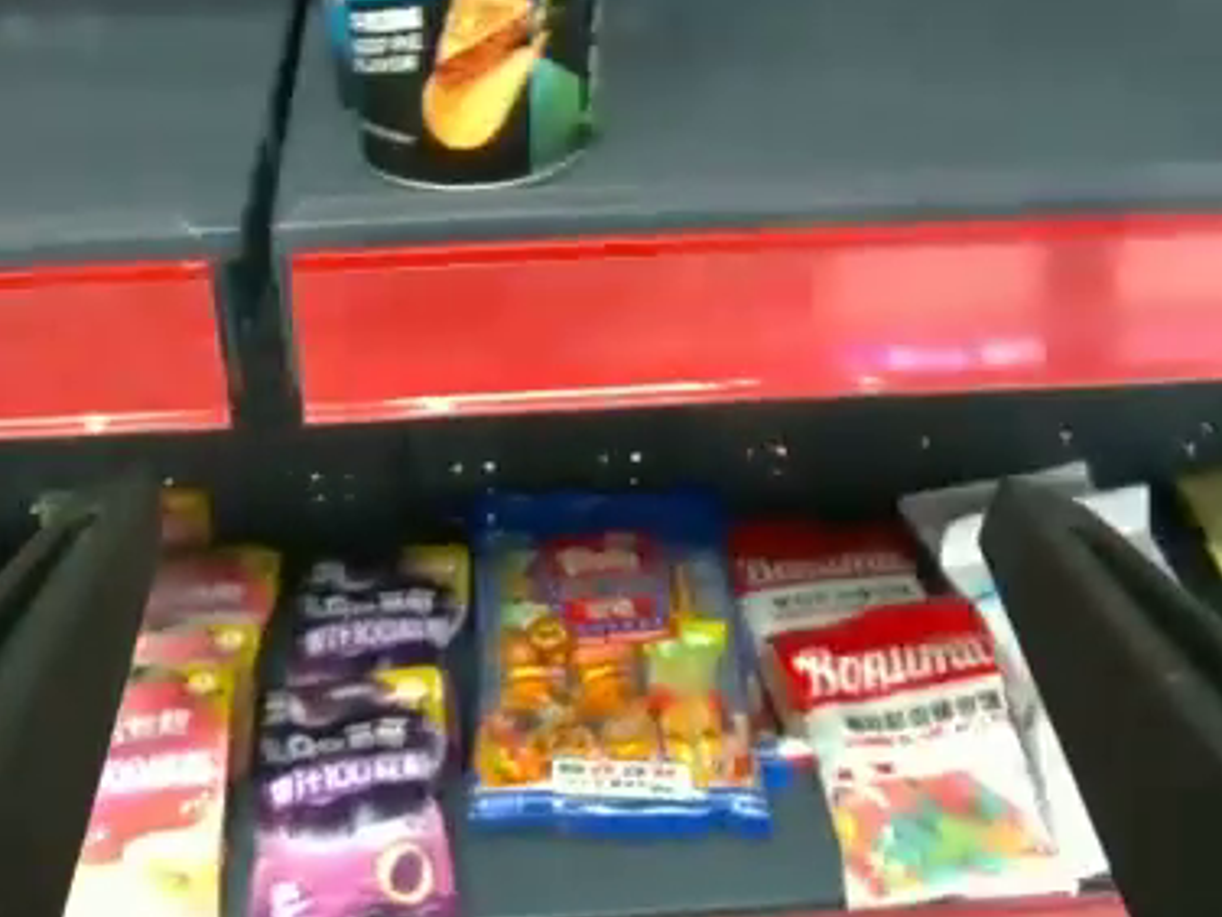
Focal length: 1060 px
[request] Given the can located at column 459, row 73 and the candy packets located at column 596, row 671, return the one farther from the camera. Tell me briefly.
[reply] The candy packets, by depth.
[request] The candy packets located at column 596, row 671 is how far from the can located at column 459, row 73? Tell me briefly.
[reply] It comes to 0.412 m.
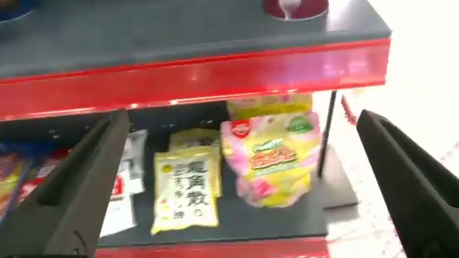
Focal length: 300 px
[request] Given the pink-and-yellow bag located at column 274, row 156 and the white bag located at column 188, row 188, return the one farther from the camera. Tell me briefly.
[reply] The white bag, by depth.
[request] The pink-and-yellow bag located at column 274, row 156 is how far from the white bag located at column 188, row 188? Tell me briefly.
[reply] It comes to 0.208 m.
